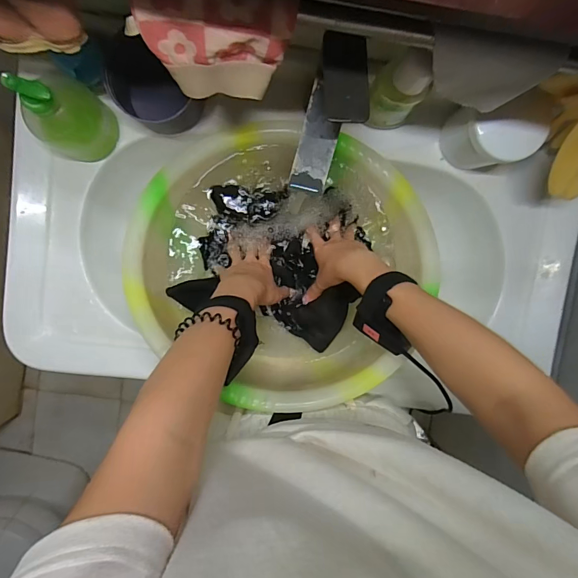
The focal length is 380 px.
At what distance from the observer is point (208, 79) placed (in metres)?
0.341

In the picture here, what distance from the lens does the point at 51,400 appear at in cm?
143.0

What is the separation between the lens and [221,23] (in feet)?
0.974

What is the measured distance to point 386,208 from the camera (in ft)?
1.802

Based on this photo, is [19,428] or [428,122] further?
[19,428]

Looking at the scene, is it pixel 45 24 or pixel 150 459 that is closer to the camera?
pixel 150 459

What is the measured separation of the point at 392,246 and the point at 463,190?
136 millimetres

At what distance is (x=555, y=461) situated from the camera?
230 mm

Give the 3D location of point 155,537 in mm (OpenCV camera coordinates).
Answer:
(-69, 128, 196)

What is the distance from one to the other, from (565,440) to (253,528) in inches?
7.71

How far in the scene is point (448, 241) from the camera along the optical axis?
58.9 centimetres

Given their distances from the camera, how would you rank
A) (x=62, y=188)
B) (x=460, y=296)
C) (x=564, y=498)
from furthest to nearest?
1. (x=460, y=296)
2. (x=62, y=188)
3. (x=564, y=498)

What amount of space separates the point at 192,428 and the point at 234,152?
0.388 meters

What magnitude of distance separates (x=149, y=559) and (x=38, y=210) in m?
0.498

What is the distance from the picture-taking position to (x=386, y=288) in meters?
0.401

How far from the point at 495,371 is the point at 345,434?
0.129 meters

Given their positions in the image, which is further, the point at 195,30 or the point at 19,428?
the point at 19,428

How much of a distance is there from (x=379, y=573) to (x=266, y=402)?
25.0 cm

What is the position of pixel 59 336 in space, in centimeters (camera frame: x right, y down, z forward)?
(-33.4, 6.9, 55.3)

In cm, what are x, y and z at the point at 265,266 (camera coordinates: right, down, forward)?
(-3.3, -3.2, 53.7)

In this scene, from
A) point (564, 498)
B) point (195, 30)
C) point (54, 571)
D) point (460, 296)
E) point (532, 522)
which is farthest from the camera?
point (460, 296)

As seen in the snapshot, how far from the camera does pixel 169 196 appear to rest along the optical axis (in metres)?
0.512

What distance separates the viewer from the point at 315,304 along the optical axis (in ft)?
1.824
